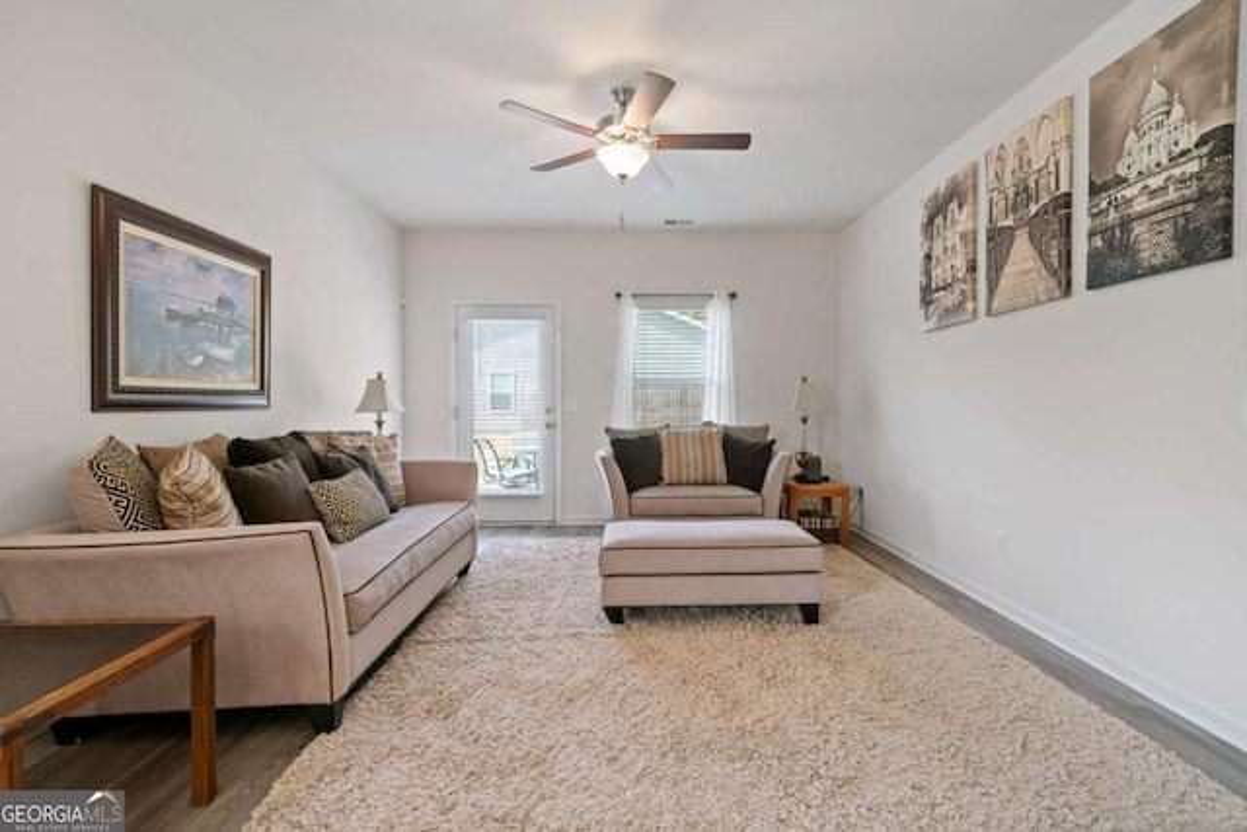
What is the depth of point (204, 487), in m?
2.10
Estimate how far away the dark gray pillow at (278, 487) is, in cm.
243.6
